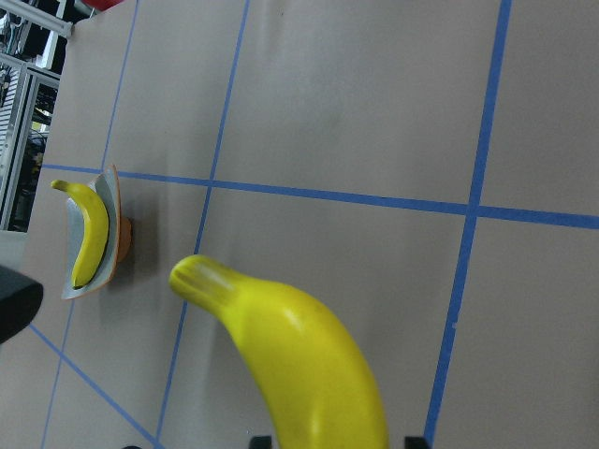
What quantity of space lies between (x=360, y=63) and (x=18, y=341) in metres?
1.113

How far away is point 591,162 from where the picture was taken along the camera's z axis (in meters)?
0.331

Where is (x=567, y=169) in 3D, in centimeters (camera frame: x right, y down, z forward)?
(21.2, -4.2, 34.1)

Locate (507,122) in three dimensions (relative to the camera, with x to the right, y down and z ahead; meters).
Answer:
(0.182, -0.088, 0.377)

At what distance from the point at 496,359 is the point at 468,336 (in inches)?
1.11

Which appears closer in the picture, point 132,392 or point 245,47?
point 245,47

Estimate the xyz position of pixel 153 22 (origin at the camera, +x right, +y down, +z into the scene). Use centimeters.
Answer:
(-29.4, -40.4, 86.9)

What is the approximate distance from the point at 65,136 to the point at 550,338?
45.36 inches

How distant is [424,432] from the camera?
0.384 metres

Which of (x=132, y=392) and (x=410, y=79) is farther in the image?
(x=132, y=392)

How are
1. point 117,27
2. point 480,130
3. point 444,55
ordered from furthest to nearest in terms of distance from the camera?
point 117,27 → point 444,55 → point 480,130

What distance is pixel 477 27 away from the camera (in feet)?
1.341

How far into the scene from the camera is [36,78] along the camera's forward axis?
1.690 meters

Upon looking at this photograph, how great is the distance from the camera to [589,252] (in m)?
0.323

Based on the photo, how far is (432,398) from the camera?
1.256 ft

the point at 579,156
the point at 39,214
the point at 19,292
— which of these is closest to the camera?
the point at 19,292

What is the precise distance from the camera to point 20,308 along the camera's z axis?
7.98 inches

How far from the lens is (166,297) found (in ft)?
2.257

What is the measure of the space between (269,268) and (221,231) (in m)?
0.116

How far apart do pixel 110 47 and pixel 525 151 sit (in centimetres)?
95.6

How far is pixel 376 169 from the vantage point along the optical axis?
18.15 inches

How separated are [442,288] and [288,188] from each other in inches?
9.18

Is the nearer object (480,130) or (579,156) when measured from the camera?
(579,156)
